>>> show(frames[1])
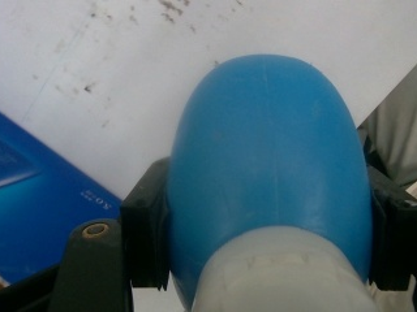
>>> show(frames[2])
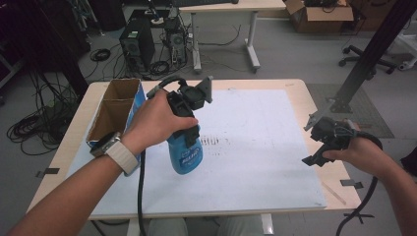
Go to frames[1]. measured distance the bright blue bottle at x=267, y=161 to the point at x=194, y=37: 10 in
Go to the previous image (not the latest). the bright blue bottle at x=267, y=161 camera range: 3 in
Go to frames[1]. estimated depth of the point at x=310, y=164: 3 in
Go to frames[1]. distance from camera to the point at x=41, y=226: 10 in
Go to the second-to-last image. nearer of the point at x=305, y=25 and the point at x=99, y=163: the point at x=305, y=25
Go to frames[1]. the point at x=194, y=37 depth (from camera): 12 in
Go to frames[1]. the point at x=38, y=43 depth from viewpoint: 12 in
